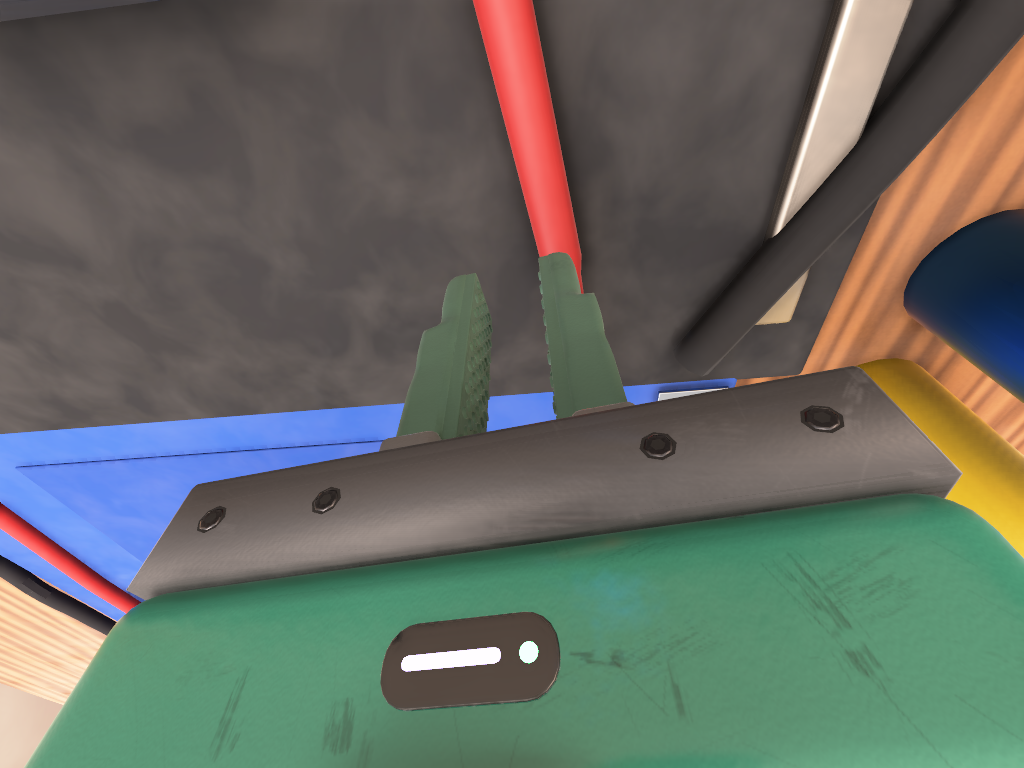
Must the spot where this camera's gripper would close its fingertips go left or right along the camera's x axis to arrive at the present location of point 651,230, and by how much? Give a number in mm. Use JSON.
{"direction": "right", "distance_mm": 69}

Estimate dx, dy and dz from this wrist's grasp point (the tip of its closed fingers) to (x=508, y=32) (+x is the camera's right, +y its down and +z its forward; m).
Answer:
(-0.002, -0.089, 0.000)

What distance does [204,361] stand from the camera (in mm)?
266

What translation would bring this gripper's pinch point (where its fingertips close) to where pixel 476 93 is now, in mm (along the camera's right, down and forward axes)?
(-15, -86, 28)

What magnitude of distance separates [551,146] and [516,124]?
0.02m

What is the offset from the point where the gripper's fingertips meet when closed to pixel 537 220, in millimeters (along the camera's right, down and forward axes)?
(11, -41, 45)

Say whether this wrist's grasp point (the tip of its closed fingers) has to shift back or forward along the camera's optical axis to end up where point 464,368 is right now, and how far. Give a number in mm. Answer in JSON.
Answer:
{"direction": "back", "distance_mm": 43}

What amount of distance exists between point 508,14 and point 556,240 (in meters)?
0.08

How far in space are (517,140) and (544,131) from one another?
0.01 m

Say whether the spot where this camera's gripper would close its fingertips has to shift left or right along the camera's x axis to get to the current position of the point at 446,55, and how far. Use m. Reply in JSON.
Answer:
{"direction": "left", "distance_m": 0.026}

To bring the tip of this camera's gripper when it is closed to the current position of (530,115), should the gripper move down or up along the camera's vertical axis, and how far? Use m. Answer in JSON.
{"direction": "up", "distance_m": 0.070}

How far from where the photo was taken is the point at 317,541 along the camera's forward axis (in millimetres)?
62

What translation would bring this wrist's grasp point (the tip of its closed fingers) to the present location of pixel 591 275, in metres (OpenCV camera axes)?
(0.042, -0.025, 0.082)

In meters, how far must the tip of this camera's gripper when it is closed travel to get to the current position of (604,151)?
0.09

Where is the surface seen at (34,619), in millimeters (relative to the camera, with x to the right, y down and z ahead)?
(-602, 297, 547)

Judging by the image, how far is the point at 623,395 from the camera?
8.6 centimetres

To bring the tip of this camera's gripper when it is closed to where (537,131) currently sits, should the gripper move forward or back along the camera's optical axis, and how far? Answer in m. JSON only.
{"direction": "forward", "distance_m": 0.020}

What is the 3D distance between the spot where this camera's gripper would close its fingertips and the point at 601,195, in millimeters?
89

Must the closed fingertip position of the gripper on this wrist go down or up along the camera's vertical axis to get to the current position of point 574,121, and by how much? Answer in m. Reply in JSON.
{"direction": "up", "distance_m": 0.079}

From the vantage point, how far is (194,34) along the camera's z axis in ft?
0.54
